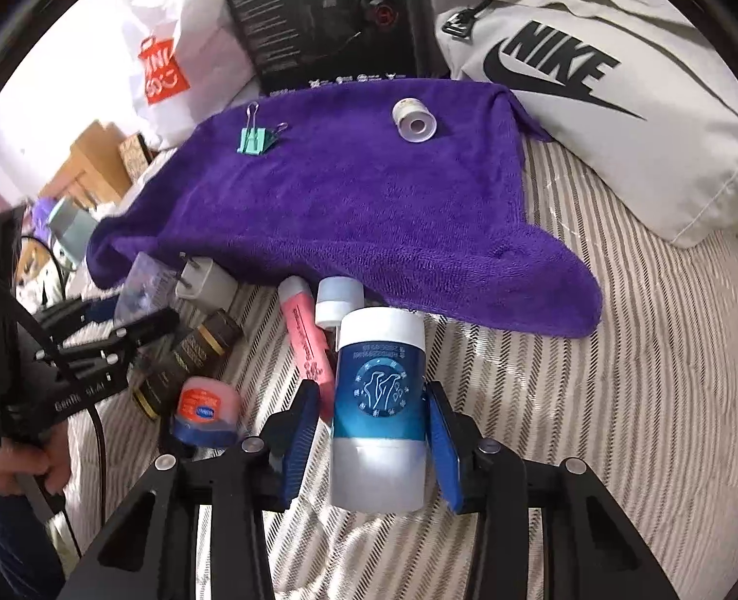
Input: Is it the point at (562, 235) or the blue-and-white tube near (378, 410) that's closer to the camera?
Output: blue-and-white tube near (378, 410)
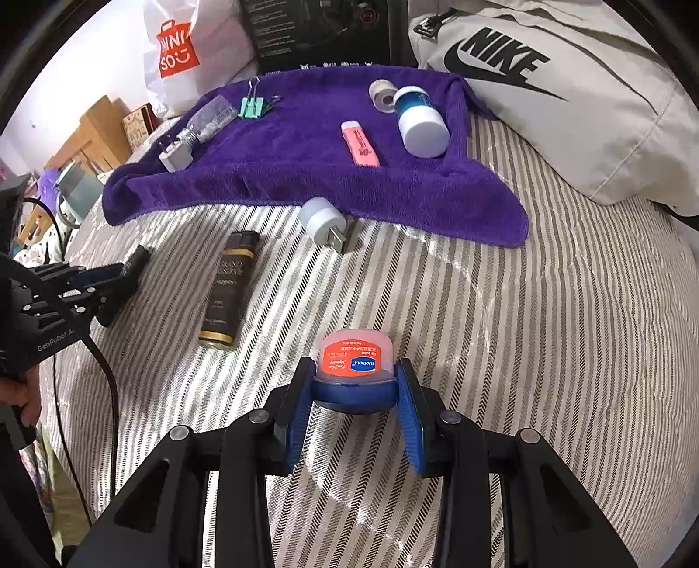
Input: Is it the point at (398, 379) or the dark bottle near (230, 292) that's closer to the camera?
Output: point at (398, 379)
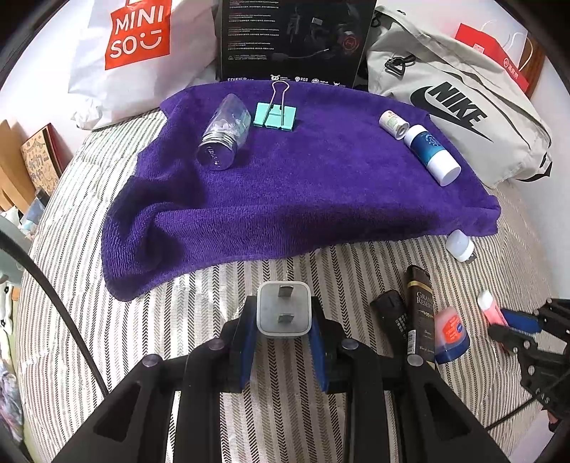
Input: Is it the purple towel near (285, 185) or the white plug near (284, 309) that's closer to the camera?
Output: white plug
